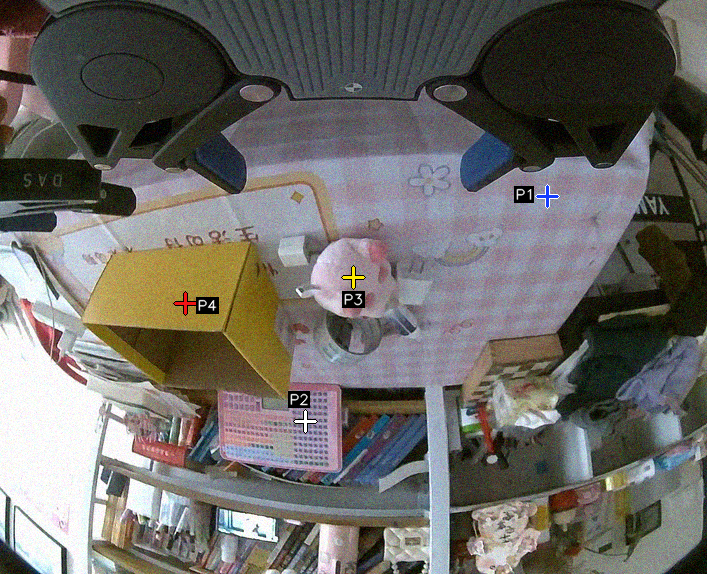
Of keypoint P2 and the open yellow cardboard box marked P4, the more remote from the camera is keypoint P2.
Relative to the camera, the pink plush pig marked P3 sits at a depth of 32 cm.
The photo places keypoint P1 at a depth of 29 cm.
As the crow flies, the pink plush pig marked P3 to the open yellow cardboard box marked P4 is 18 cm.
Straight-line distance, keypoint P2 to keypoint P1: 66 cm.
